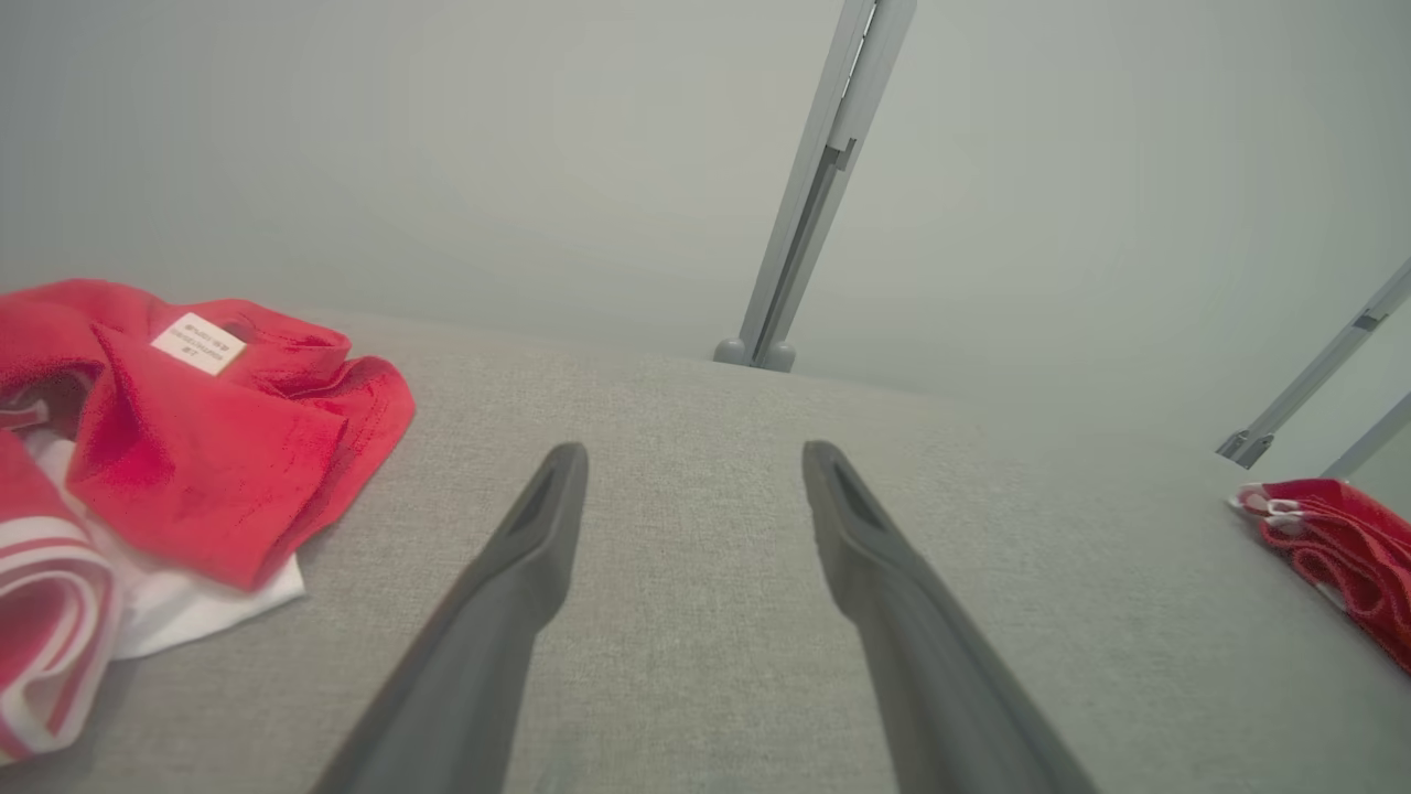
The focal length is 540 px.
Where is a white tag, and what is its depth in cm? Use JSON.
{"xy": [198, 343], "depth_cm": 21.4}
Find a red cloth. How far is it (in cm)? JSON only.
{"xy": [227, 459], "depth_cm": 18.0}
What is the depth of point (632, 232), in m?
0.610
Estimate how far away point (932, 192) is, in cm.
64.6
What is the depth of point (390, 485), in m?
0.223
